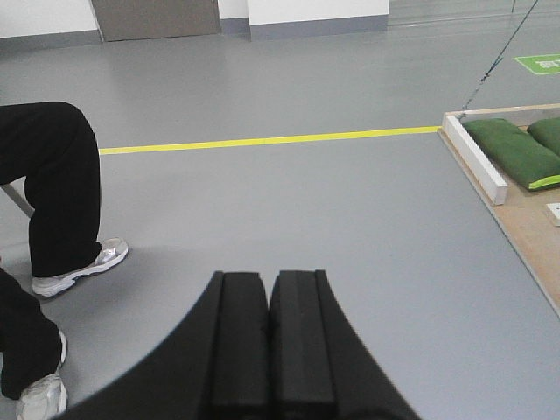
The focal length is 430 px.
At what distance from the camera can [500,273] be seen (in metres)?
1.22

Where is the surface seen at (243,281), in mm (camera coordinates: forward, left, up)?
(180, 11, -37)

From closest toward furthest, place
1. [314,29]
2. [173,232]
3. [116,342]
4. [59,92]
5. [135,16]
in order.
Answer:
1. [116,342]
2. [173,232]
3. [59,92]
4. [314,29]
5. [135,16]

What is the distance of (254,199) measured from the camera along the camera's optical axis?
5.276 ft

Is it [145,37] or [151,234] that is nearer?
[151,234]

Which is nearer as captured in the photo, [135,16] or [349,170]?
[349,170]

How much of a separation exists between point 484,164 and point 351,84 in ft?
3.42

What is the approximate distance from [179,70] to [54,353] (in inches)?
83.05

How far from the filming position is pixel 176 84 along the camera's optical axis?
8.533 ft

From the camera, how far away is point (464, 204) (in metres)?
1.47

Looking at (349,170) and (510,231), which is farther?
(349,170)

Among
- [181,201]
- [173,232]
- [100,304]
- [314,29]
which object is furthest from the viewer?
[314,29]

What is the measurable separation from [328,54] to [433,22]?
35.26 inches

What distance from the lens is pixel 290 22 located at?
9.951 ft

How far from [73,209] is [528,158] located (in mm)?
1451

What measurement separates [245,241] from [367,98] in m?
1.16

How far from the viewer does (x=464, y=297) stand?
3.835 ft

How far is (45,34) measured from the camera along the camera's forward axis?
3408mm

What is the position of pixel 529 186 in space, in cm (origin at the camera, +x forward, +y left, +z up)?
(143.4, -85.2, 1.5)

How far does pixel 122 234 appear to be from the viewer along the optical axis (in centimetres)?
151.4

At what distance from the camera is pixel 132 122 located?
2233 millimetres

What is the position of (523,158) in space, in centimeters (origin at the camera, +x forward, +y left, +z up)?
(148.6, -86.2, 11.1)

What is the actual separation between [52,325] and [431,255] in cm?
104.0
